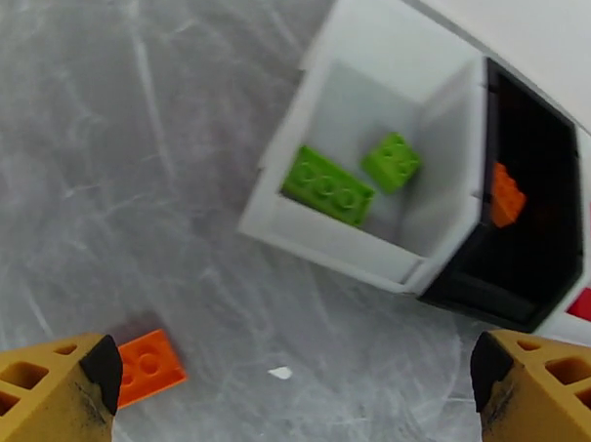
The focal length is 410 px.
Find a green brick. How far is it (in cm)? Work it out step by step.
Location: (393, 162)
Edges: (374, 181), (408, 146)
Size in the image = √((408 − 374)² + (181 − 146)²) = 49 px
True size ≈ 3.6 cm
Distance from the camera = focal length × true size ÷ size in the image = 410 × 3.6 ÷ 49 = 30.1 cm
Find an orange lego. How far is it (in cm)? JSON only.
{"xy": [151, 364], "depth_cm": 19.0}
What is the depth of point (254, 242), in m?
0.250
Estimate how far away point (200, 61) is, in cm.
28.7
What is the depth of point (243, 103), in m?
0.286
